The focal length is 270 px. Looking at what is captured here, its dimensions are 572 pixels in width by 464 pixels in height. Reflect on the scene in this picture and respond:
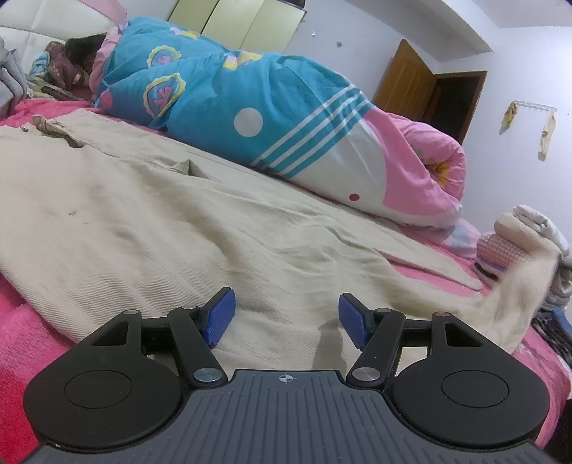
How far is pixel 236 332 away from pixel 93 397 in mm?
85

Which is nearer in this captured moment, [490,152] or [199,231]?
[199,231]

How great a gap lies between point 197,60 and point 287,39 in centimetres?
172.6

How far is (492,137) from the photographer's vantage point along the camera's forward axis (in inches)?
61.05

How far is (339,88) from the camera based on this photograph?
479mm

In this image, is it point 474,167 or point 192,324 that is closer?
point 192,324

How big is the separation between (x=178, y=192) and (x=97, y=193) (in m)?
0.068

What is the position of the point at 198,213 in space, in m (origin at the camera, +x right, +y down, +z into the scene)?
(-0.062, -0.015, 0.182)

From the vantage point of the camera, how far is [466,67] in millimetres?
1883

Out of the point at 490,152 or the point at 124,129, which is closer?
the point at 124,129

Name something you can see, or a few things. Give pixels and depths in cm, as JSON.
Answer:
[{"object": "beige trousers", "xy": [161, 214], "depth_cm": 17.3}]

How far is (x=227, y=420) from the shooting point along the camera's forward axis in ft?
0.153

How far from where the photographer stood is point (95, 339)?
0.218ft

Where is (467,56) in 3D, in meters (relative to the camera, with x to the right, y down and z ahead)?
(1.919, -1.894, 1.869)

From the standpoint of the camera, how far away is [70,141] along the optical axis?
0.241 meters

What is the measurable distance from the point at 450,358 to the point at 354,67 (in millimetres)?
2843

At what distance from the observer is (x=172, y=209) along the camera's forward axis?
0.597ft

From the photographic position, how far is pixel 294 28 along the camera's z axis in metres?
1.732
